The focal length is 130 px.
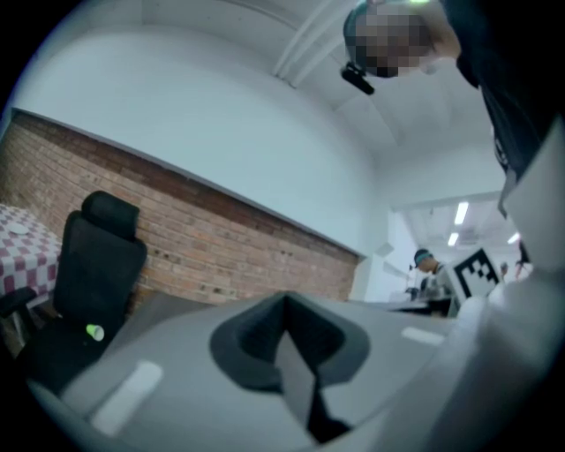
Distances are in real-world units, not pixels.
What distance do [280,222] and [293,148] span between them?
1.808ft

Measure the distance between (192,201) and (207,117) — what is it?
0.500m

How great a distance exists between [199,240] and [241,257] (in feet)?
0.872

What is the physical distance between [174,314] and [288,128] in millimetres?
1327

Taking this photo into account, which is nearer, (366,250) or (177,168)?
(177,168)

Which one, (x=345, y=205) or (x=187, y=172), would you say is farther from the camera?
(x=345, y=205)

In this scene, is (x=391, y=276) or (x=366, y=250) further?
(x=391, y=276)

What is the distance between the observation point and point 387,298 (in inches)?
84.04

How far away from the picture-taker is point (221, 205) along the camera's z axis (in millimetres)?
742

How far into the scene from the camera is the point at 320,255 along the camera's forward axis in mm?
1148

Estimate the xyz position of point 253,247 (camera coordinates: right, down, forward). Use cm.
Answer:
(-18.7, 14.1, 83.4)

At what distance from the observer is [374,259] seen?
1.414m

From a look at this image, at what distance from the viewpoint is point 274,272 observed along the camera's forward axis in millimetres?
900

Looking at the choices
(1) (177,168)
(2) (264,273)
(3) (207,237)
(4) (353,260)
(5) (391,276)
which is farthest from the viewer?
(5) (391,276)

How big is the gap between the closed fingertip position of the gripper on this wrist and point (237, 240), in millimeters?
730

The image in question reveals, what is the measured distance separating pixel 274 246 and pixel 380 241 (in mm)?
1289

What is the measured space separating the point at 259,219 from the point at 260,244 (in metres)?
0.163

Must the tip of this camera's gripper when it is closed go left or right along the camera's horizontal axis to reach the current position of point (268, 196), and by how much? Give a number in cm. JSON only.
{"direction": "left", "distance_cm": 9.2}

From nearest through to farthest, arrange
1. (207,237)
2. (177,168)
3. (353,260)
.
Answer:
(177,168) < (207,237) < (353,260)

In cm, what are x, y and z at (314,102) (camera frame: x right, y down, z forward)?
(34.0, -132.9, 111.8)

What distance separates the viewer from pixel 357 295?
1355 millimetres

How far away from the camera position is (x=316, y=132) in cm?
106.6

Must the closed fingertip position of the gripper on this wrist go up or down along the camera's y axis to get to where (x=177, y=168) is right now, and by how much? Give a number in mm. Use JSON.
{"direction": "up", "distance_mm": 340}

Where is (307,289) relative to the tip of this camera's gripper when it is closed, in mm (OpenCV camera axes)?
(198, 481, 939)

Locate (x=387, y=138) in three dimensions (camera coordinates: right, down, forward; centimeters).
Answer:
(152.3, -127.5, 143.3)

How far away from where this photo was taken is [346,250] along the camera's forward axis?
137.7 centimetres

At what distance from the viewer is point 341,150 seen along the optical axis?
1262 mm
